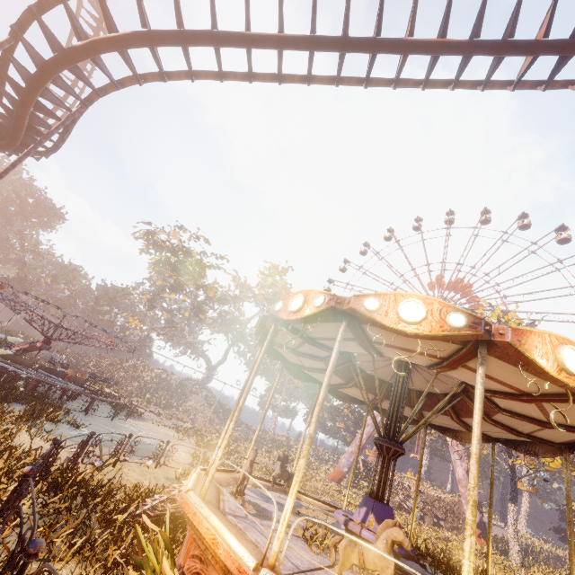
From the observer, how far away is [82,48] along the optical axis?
7.68 metres

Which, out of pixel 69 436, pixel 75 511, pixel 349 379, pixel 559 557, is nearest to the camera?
pixel 75 511

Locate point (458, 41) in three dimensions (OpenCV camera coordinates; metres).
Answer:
(4.67, -6.70, 7.84)

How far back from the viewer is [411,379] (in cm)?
805

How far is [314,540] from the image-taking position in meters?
5.35

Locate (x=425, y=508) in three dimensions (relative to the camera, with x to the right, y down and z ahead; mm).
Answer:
(14975, 23951, 31219)

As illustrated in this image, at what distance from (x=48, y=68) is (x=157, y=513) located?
12022 mm

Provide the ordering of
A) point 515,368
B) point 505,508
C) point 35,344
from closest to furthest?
point 515,368 → point 35,344 → point 505,508

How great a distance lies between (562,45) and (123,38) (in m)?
11.7

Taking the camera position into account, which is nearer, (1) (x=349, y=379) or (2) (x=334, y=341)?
(2) (x=334, y=341)

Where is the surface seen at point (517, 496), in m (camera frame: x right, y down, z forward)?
(16.41, 14.93, 20.55)

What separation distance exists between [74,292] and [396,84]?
78.1 meters

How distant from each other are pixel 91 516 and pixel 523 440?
34.1 ft

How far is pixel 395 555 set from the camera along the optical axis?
548cm

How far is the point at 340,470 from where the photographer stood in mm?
34938

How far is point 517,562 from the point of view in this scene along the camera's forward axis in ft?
62.3

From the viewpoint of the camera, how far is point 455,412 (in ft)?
25.3

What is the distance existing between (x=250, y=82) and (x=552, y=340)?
10.1m

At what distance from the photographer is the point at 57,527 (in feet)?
17.4

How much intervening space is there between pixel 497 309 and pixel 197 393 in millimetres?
43375

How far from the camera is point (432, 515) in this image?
30672mm

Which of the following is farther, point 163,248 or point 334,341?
point 163,248

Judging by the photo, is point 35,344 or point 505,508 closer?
point 35,344
